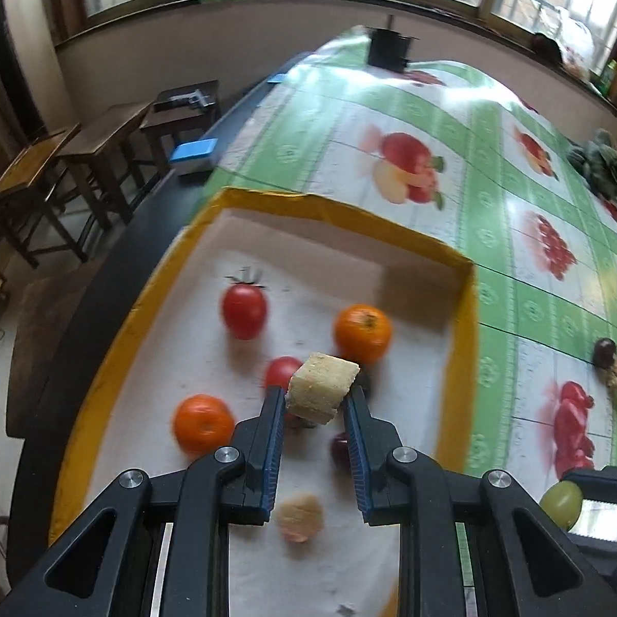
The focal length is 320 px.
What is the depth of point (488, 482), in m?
0.06
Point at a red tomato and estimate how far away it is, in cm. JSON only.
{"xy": [244, 309], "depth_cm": 17.6}
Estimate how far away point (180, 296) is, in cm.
19.8
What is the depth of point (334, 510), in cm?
15.8
